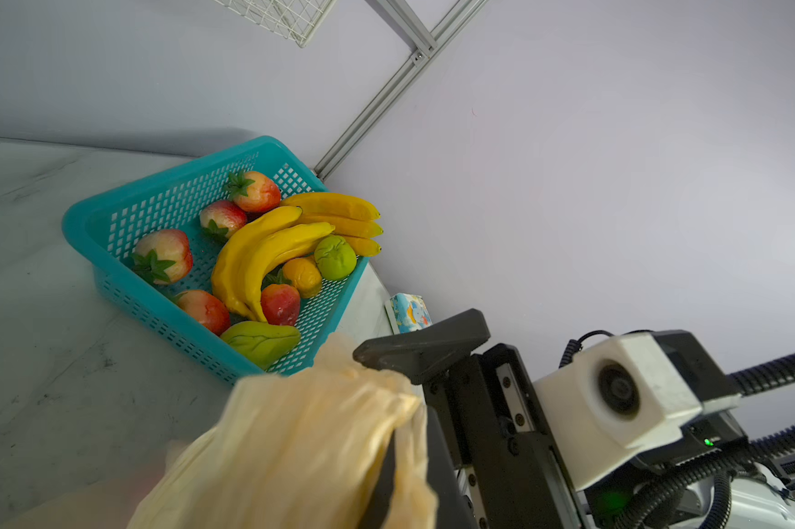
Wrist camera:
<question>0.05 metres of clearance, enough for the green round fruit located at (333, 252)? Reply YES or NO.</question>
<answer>NO</answer>
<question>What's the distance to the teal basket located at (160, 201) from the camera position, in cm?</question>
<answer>35.5 centimetres</answer>
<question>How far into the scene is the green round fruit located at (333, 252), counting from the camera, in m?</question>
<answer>0.498 metres</answer>
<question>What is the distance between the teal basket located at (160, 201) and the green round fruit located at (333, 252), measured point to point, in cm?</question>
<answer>22.2 centimetres</answer>
